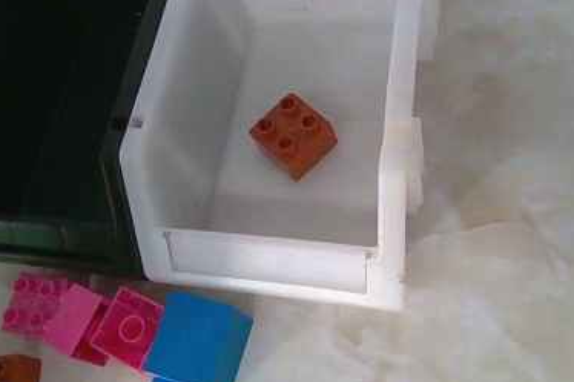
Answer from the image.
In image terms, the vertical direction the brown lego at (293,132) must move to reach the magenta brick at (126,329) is down.
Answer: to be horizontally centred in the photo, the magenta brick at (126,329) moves right.
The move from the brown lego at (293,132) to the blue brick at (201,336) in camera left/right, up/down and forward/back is 2 inches to the left, 4 inches down and 2 inches back.
